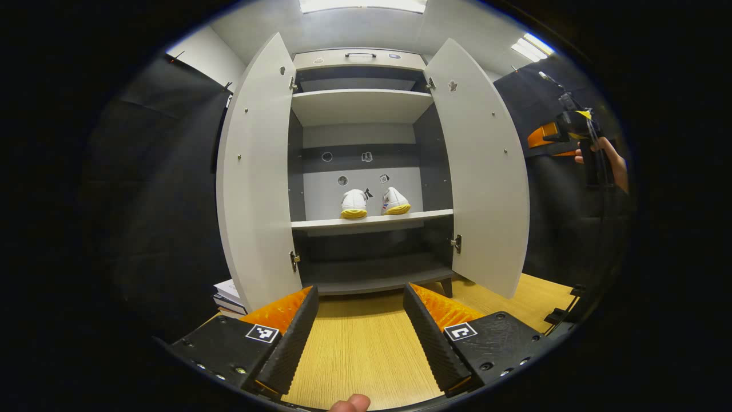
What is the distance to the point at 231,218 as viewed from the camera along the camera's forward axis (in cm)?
19.3

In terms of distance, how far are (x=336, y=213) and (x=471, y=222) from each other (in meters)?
0.479

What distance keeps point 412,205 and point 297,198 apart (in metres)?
0.435

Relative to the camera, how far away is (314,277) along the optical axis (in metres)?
0.488

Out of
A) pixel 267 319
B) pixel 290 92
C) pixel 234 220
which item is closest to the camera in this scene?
pixel 267 319

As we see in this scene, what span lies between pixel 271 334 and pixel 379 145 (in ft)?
2.392

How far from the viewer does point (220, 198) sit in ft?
0.582

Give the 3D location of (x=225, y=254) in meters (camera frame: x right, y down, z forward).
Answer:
(-0.182, 0.067, 0.182)

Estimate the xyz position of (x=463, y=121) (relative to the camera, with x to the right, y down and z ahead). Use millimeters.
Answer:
(236, -238, 341)

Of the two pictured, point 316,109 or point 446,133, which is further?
point 316,109

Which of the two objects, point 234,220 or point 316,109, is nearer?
point 234,220

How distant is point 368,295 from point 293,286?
302mm

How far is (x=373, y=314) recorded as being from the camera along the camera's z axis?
0.450 meters

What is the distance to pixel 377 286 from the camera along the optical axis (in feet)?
1.399

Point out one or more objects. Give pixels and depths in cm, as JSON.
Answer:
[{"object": "grey shoe cabinet", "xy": [366, 111], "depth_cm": 57.2}]

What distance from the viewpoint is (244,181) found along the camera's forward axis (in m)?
0.229

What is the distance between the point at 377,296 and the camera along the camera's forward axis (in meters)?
0.552

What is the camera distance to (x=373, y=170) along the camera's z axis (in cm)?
69.3
